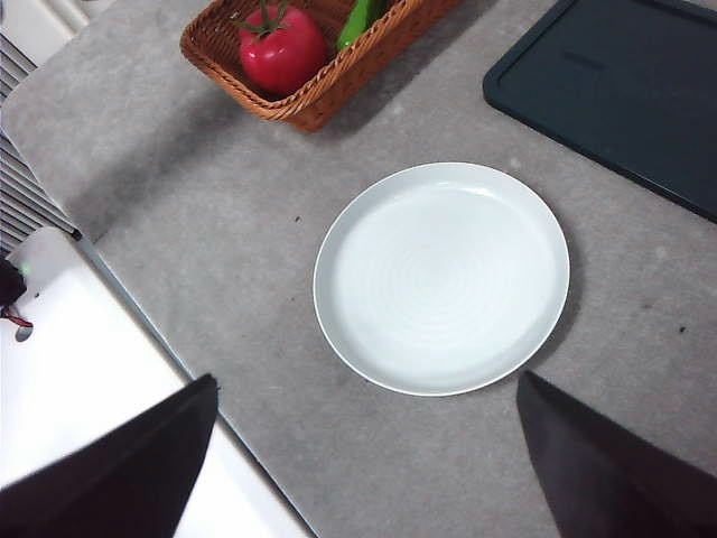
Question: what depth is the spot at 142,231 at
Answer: 49.5 centimeters

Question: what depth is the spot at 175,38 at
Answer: 62.0 centimeters

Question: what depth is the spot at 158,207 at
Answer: 50.3 centimeters

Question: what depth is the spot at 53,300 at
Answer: 49.4 centimeters

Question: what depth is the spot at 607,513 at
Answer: 8.5 centimeters

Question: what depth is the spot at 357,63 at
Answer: 45.0 centimeters

